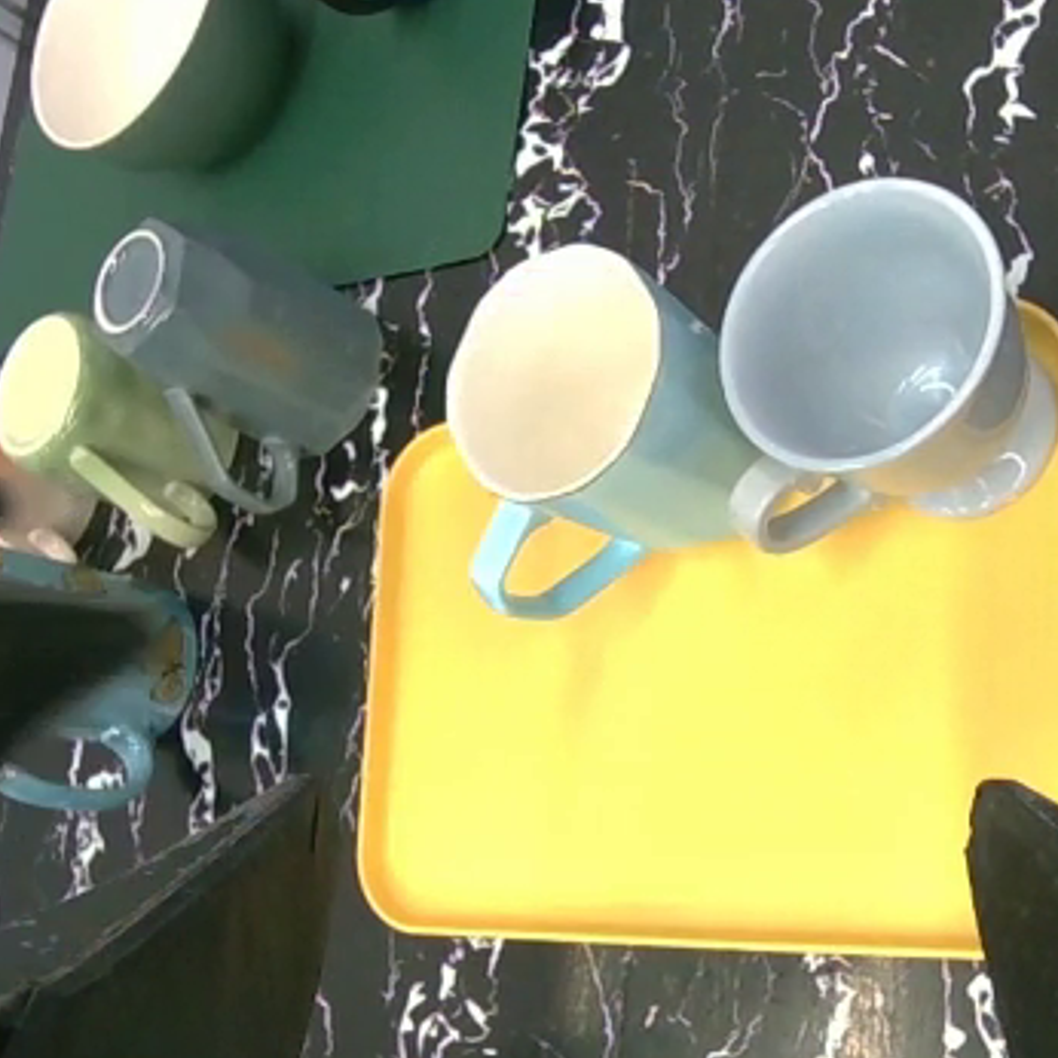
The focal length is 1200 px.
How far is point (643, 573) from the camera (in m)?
0.474
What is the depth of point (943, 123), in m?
0.444
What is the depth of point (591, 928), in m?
0.455
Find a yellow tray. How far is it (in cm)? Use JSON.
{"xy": [735, 759], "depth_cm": 43.8}
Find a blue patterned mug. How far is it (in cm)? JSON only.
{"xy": [133, 707], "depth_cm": 59.1}
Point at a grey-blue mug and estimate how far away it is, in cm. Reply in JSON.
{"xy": [585, 408], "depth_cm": 36.2}
